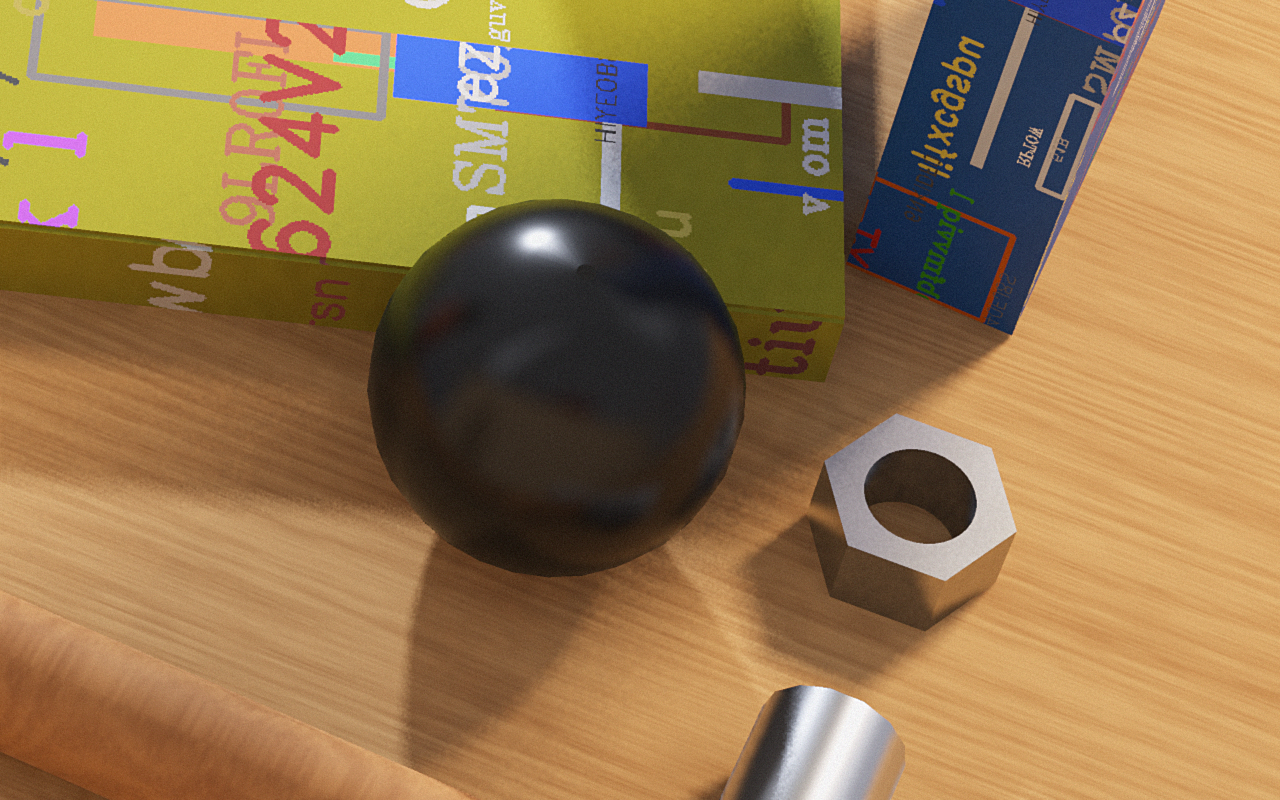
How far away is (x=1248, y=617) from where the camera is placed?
0.808 m

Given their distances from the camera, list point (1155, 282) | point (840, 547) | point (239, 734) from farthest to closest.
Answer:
point (1155, 282), point (840, 547), point (239, 734)

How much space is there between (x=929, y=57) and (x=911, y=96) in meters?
0.012

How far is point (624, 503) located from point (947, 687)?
0.079 metres

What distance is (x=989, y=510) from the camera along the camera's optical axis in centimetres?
79.1

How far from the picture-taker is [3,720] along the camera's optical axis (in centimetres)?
73.0

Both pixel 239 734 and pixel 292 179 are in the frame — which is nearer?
pixel 239 734

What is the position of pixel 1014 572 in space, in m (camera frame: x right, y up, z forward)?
(0.069, -0.032, 0.805)

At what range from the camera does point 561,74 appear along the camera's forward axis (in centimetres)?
83.2

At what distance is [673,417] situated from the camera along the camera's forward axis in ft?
2.444

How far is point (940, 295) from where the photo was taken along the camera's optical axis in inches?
32.93

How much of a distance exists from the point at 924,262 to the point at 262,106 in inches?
5.08

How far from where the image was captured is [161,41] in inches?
32.31

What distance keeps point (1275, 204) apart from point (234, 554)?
0.749 ft

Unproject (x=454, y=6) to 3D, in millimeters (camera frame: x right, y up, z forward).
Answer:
(-36, 76, 838)

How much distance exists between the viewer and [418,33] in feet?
2.731

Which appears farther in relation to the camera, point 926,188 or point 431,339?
point 926,188

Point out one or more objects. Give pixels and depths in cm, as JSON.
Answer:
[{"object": "ball", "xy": [556, 387], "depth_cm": 73.7}]
